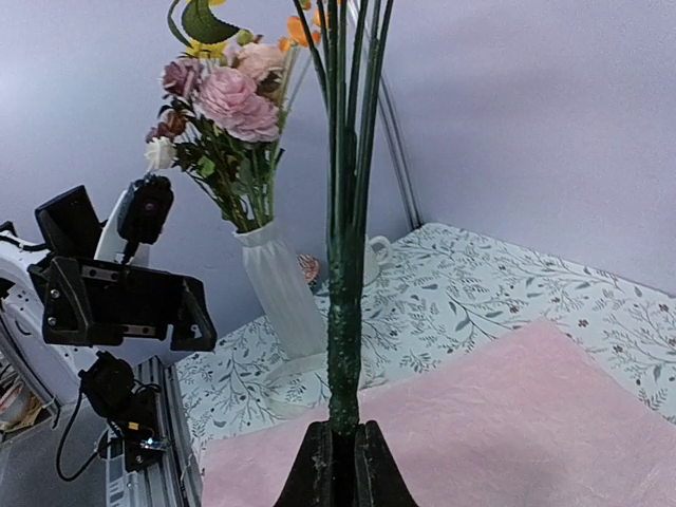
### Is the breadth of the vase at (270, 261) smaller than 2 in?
no

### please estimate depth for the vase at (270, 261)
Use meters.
0.499

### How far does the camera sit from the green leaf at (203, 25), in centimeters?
29.9

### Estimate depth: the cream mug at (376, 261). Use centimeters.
75.1

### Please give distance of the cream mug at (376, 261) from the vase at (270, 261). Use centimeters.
30.6

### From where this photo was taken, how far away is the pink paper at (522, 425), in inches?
13.6

